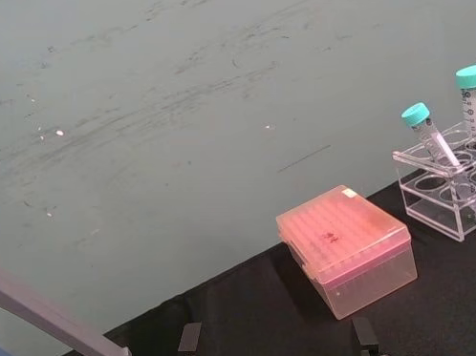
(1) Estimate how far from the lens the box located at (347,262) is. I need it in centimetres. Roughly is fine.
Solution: 30cm from the camera.
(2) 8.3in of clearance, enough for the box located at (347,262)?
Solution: yes
